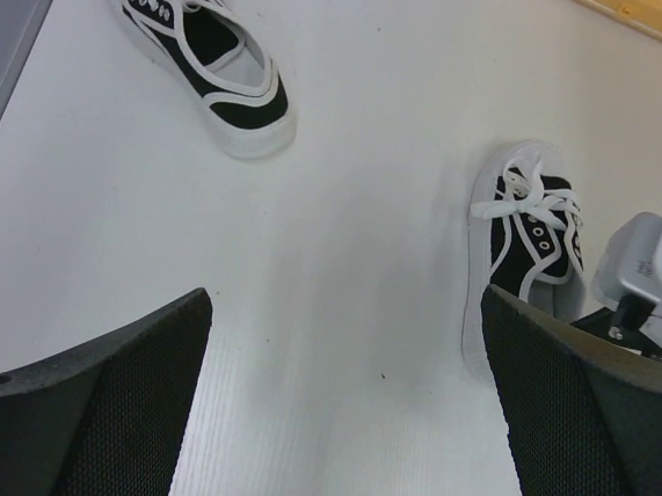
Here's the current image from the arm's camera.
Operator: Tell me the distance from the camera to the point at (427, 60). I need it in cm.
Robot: 49.7 cm
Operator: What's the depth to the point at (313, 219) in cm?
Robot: 42.9 cm
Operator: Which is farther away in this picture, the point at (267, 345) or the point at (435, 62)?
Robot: the point at (435, 62)
